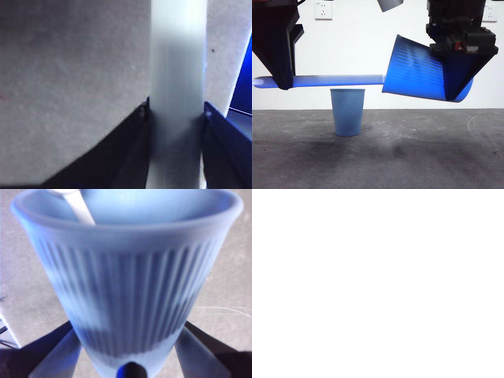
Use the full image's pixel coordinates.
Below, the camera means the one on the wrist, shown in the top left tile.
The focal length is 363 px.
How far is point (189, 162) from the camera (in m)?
0.115
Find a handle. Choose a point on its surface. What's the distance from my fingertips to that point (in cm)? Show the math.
Where the fingertips would meet: at (175, 114), depth ≈ 13.3 cm
Handle: at (177, 9), depth ≈ 10.8 cm
Ahead = object depth - fingertip depth = 10.8 - 13.3 = -2.5 cm
Right of the fingertips ≈ 0.1 cm
Down from the fingertips ≈ -3.6 cm
Distance = sqrt(ahead^2 + right^2 + down^2) = sqrt((-2.5)^2 + 0.1^2 + (-3.6)^2) = 4.4 cm
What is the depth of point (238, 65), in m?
0.242
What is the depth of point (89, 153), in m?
0.093
